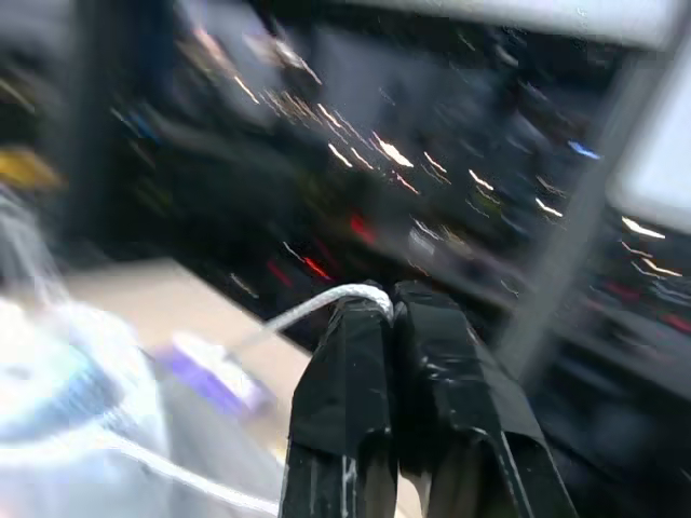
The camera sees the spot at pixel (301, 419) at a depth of 62 millimetres.
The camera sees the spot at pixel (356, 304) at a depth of 81 millimetres.
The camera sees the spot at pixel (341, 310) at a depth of 79 millimetres.
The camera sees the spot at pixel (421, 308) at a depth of 78 millimetres.
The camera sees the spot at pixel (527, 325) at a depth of 833 millimetres.
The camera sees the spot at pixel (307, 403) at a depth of 63 millimetres.
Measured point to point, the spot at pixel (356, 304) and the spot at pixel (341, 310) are 3 millimetres apart.
